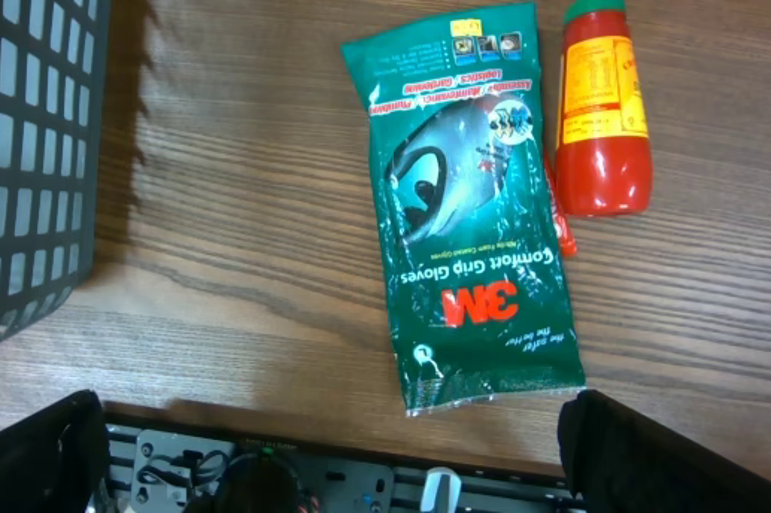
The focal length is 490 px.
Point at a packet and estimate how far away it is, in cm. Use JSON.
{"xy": [482, 230], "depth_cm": 36.1}
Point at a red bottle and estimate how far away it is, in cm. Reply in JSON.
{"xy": [601, 112], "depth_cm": 32.3}
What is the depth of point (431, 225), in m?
0.363
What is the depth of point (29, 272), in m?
0.282
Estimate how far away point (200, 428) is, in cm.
39.3
